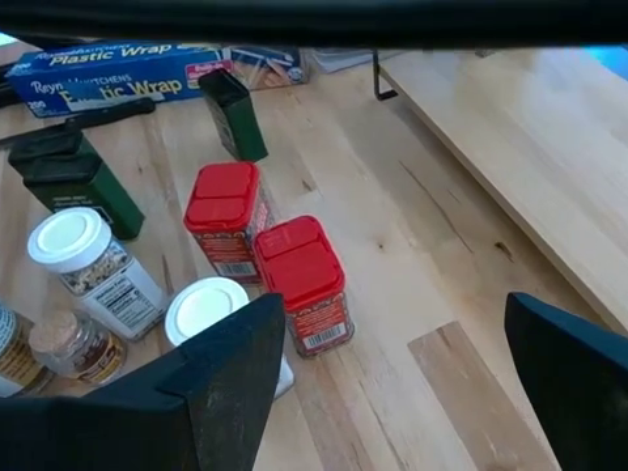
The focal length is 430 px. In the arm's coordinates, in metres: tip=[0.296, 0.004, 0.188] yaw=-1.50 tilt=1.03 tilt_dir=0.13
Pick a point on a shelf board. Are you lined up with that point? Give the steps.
Shelf board: at (611, 172)
Going straight down, the gripper lands at: (401, 464)
Error right in the picture ≈ 0.184 m
Error up in the picture ≈ 0.205 m
Picture right, in the arm's axes = (cos(yaw), sin(yaw)) = (cos(-1.50), sin(-1.50)) = (0.071, -0.997)
Picture up, in the arm's axes = (-sin(yaw), cos(yaw)) = (0.997, 0.071)
Move = error right × picture right + error up × picture up = 0.184 × (0.071, -0.997) + 0.205 × (0.997, 0.071) = (0.217, -0.169) m
New position = tip + move = (0.296, 0.004) + (0.217, -0.169) = (0.513, -0.165) m
Length of the move = √(0.217² + (-0.169)²) = 0.275 m
Lined up (within 0.02 m)? 0.275 ≥ 0.02, so no
